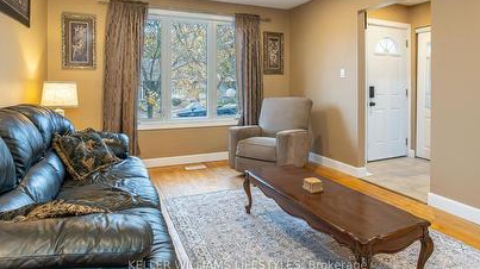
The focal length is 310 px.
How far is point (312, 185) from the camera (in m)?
2.148
